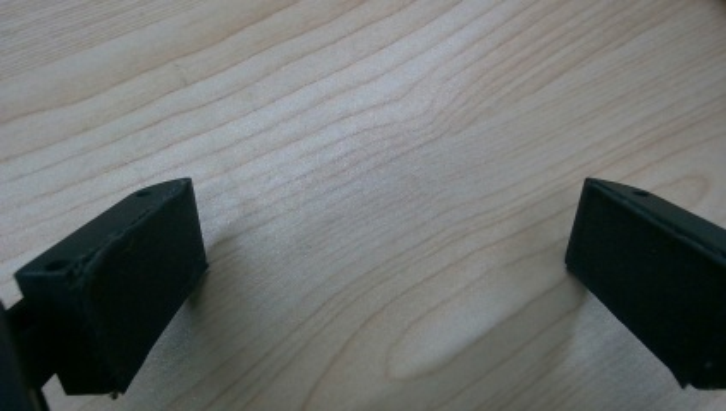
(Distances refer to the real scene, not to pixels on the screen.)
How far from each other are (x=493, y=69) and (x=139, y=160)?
0.394 ft

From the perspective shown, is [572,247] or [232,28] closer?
[572,247]

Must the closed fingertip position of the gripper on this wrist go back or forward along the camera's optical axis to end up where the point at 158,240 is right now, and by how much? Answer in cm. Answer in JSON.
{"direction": "back", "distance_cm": 3.8}

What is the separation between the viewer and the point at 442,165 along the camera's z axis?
11.6 centimetres

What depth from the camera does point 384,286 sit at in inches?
4.02

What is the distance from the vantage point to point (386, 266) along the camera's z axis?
4.10 inches

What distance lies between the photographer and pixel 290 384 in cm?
9.3

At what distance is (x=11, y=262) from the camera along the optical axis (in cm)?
10.2

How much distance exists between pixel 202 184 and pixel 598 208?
10.4cm

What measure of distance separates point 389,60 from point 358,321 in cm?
8.7

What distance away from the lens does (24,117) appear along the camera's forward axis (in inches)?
4.64

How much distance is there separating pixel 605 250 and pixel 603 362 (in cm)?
3.7

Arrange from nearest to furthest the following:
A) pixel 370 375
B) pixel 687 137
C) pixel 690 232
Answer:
pixel 690 232 → pixel 370 375 → pixel 687 137

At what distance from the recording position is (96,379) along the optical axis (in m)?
0.058

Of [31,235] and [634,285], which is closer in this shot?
[634,285]

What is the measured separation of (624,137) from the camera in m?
0.121

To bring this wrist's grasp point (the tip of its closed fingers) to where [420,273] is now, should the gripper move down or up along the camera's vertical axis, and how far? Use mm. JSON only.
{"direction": "down", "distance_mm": 23}

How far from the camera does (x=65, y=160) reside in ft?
0.371

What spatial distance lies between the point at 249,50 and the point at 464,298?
0.108 meters

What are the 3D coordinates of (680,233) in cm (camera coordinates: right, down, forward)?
(5.6, 0.5, 6.4)

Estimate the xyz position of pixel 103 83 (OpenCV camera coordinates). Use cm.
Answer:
(-8.7, -4.1, 12.3)

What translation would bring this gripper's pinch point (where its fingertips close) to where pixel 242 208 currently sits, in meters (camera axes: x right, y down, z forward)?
(-0.040, 0.005, 0.002)

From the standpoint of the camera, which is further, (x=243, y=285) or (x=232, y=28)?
(x=232, y=28)

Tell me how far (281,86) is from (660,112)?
0.128 metres

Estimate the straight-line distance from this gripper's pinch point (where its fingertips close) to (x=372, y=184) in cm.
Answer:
0.6

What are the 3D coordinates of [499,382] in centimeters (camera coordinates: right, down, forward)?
(3.5, 4.5, 9.4)

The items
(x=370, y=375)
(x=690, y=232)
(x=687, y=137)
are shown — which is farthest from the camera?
(x=687, y=137)
